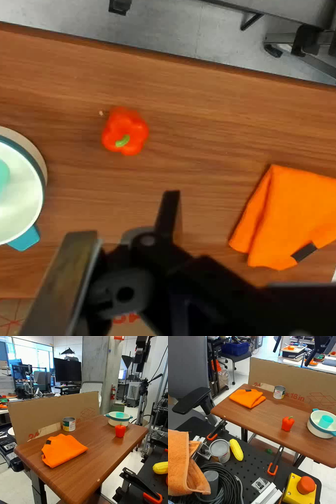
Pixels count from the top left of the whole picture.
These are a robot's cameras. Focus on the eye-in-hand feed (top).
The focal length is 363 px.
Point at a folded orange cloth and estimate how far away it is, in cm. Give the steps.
Location: (305, 209)
Opposite edges: (269, 268), (318, 174)
Size in the image = √((318 - 269)² + (268 - 174)²) = 106 px
Real size ≈ 15.6 cm
Depth = focal length × real size / size in the image = 363 × 15.6 / 106 = 53.4 cm
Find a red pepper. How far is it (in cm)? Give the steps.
Location: (124, 132)
Opposite edges: (104, 125), (147, 139)
Size in the image = √((147 - 104)² + (139 - 125)²) = 45 px
Real size ≈ 4.6 cm
Depth = focal length × real size / size in the image = 363 × 4.6 / 45 = 37.1 cm
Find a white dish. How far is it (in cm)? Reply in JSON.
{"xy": [18, 209], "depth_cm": 41.2}
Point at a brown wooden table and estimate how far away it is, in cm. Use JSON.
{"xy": [197, 114], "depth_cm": 44.8}
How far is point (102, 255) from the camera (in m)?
0.110
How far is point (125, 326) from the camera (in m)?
0.511
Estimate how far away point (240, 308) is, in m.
0.080
